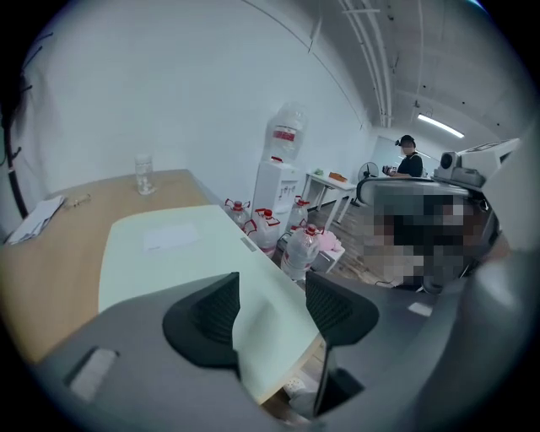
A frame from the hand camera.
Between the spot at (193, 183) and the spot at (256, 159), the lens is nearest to the spot at (193, 183).
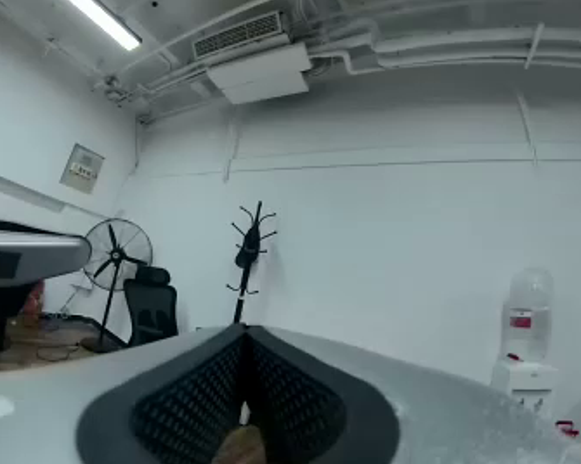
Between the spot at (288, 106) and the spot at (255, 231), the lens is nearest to the spot at (255, 231).
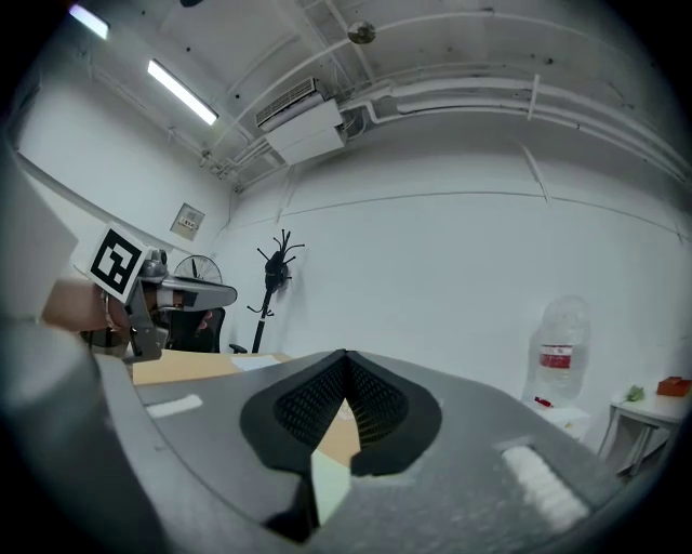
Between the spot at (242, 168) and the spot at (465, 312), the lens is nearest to the spot at (465, 312).
